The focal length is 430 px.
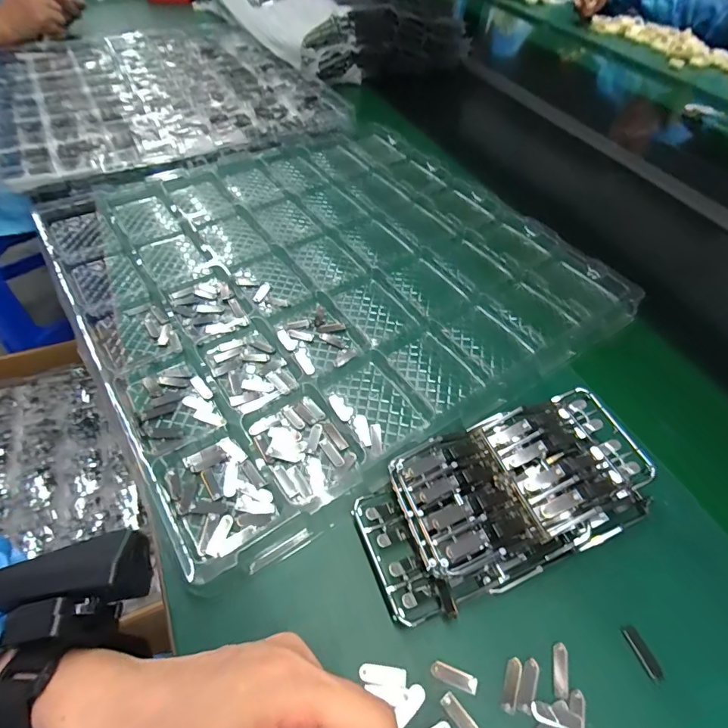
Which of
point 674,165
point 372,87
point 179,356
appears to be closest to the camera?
point 179,356

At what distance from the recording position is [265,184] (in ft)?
1.95

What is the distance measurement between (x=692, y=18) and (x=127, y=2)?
1582mm

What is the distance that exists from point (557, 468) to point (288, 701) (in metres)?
0.22

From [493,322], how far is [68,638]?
0.41 meters

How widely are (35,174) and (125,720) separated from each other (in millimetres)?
620

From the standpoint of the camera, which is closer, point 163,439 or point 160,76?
point 163,439

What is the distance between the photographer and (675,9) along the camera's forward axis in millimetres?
1242

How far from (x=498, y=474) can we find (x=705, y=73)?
4.241 ft

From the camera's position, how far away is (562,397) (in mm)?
357

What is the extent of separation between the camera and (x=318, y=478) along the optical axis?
33.4 centimetres

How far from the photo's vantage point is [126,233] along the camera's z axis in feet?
1.65

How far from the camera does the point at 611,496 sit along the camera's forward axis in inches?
11.51

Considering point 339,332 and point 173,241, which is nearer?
point 339,332

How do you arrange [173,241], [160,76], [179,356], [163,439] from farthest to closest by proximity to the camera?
[160,76] → [173,241] → [179,356] → [163,439]

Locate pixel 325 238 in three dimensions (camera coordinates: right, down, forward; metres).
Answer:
(-0.047, -0.155, 0.523)

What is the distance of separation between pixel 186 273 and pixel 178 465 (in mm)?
232

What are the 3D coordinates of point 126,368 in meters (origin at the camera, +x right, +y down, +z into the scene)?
(-0.214, 0.004, 0.384)

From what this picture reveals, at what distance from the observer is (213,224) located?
20.81 inches

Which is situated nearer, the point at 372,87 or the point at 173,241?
the point at 173,241

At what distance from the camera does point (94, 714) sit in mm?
169

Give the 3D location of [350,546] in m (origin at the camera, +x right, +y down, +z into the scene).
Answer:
(-0.009, 0.129, 0.303)

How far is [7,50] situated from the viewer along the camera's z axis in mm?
743
